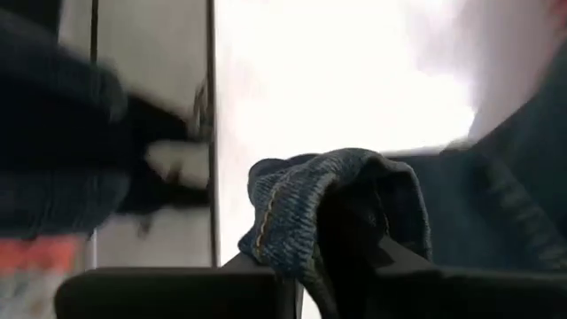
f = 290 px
### How far off is the cloth at (299,191) from the fingertips in each gripper direction? Measure in inches.
0.3 left, 0.8 up and 1.1 back

